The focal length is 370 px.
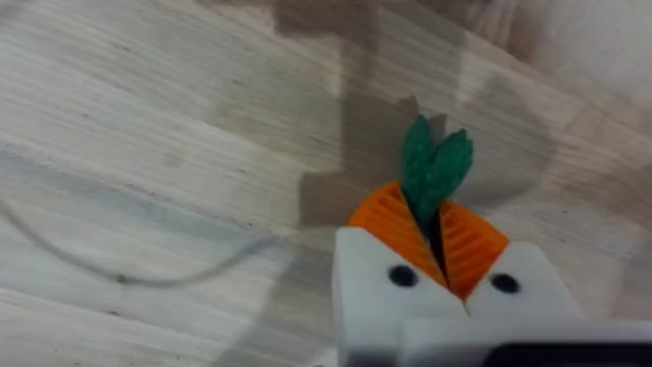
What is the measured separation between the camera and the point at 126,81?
6.75 inches

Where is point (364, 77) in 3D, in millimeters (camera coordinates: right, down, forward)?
(20, -53, 181)

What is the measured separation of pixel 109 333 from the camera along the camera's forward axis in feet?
0.760

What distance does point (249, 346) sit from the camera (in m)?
0.247

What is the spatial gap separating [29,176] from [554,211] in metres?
0.291

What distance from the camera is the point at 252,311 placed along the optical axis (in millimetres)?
235

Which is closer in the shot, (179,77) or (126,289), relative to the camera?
(179,77)

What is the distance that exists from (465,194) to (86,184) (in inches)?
8.05

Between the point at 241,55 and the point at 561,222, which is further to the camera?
the point at 561,222

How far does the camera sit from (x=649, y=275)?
25.4 centimetres

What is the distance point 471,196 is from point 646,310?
178 millimetres

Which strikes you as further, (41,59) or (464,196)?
(464,196)

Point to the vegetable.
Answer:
(432, 172)

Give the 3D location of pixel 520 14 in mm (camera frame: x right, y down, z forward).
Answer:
(93, -81, 175)

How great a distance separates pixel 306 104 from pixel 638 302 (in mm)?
274

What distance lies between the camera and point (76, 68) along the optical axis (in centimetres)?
16.7

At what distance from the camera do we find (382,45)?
17.5cm

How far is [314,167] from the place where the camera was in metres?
0.198
